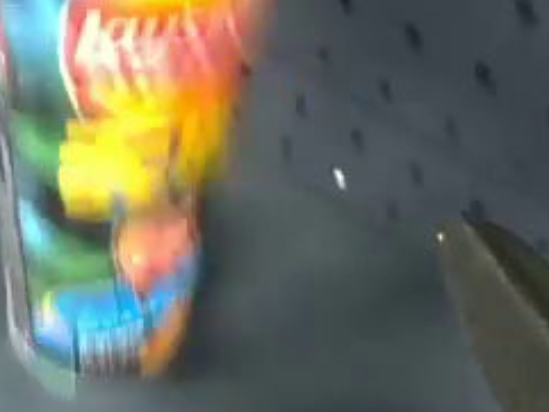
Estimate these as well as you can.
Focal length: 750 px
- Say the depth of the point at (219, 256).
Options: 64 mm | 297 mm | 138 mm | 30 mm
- 297 mm
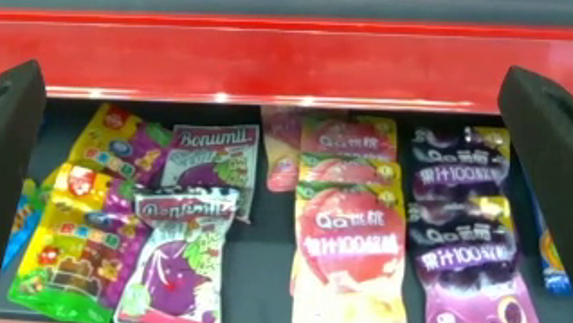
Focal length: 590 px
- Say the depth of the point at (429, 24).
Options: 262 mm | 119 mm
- 262 mm
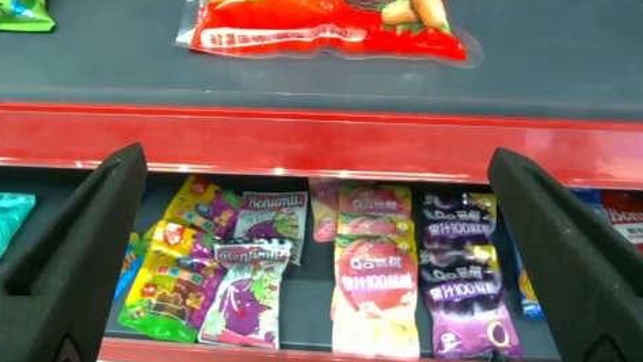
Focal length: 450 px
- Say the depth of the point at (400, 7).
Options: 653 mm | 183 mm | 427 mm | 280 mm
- 280 mm
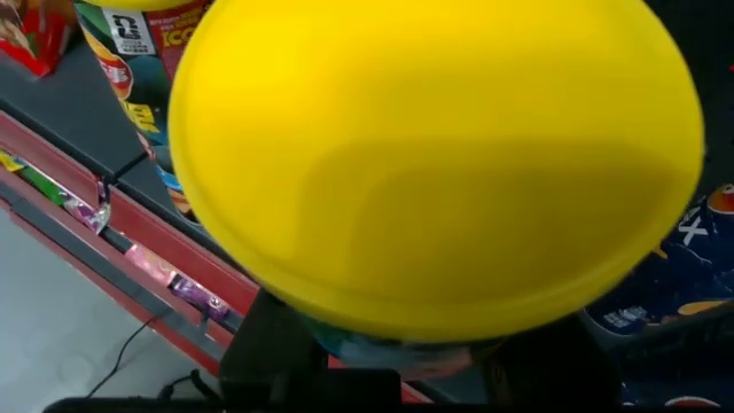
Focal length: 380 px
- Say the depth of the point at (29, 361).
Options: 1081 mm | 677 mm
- 1081 mm
